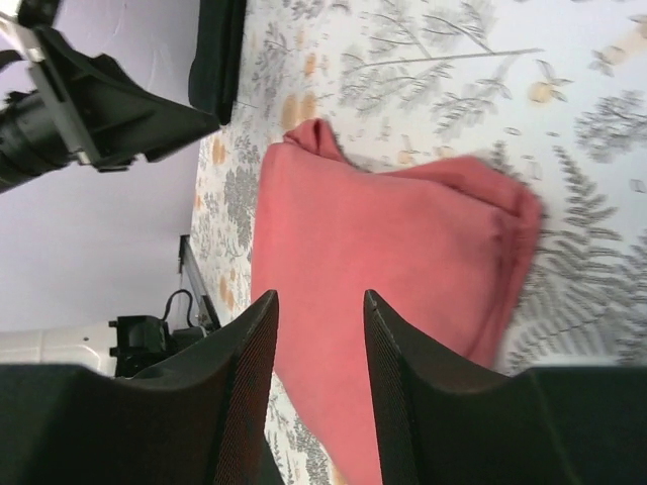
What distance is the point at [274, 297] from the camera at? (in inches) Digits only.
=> 5.3
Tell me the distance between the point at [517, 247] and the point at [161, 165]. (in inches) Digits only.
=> 29.0
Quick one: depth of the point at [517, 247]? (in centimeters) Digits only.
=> 16.5
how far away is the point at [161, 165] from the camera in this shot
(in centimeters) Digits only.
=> 76.7
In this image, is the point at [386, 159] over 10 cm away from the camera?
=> Yes
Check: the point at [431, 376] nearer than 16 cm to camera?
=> Yes
